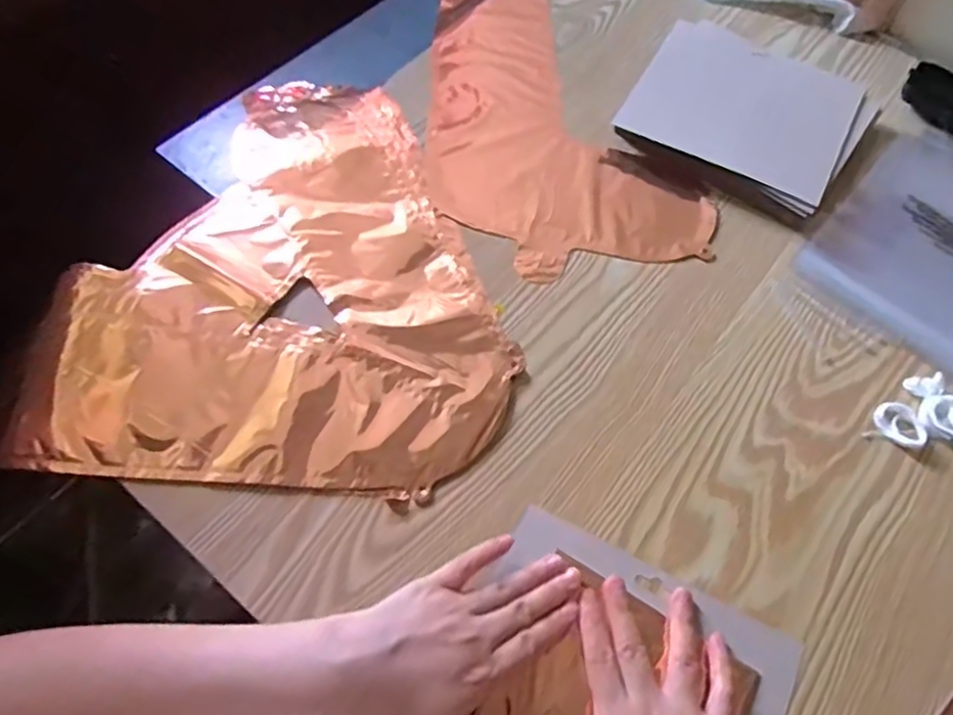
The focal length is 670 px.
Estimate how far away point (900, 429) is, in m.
0.479
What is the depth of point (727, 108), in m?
0.611
